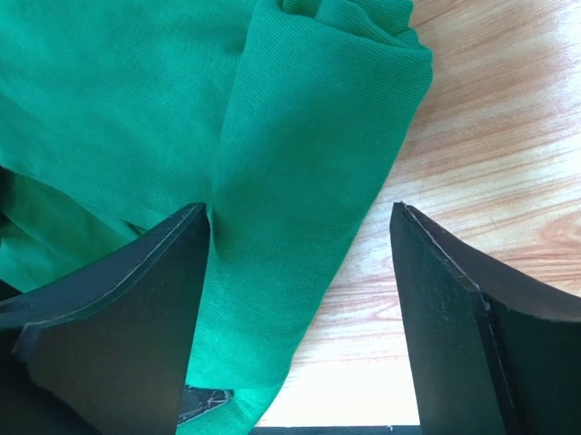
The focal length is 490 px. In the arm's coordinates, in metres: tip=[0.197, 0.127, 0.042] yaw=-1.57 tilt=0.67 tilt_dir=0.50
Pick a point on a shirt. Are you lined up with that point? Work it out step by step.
Shirt: at (311, 108)
Spot straight below the gripper: (298, 217)
Error right in the image ≈ 0.004 m
Error up in the image ≈ 0.034 m
Image right, in the arm's axes = (cos(yaw), sin(yaw)) = (cos(-1.57), sin(-1.57)) = (0.001, -1.000)
Image up, in the arm's axes = (-sin(yaw), cos(yaw)) = (1.000, 0.001)
Move = error right × image right + error up × image up = 0.004 × (0.001, -1.000) + 0.034 × (1.000, 0.001) = (0.034, -0.004) m
Target = tip + move = (0.197, 0.127) + (0.034, -0.004) = (0.231, 0.123) m
Length of the move = √(0.034² + (-0.004)²) = 0.034 m
Lined up (within 0.02 m)? 0.034 ≥ 0.02, so no
